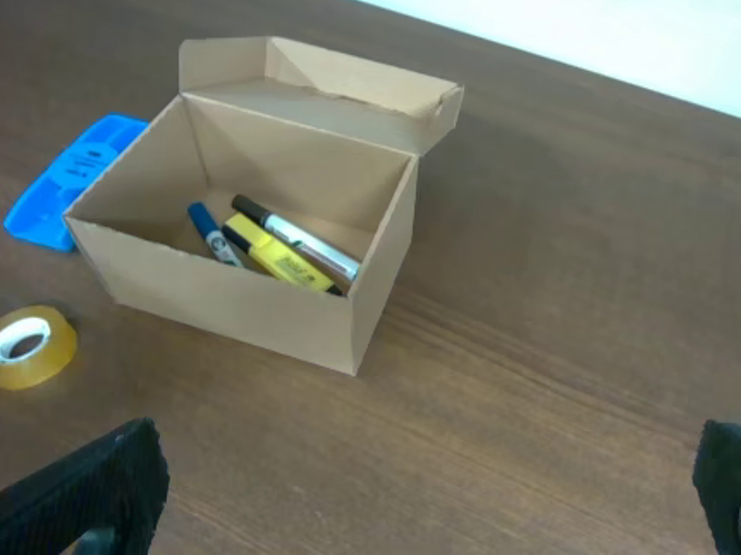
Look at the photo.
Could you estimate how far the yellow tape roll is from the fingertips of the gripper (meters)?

0.389 m

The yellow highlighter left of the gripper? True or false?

true

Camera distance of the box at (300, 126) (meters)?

0.415 m

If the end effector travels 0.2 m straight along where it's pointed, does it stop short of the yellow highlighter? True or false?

true

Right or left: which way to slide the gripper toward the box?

left

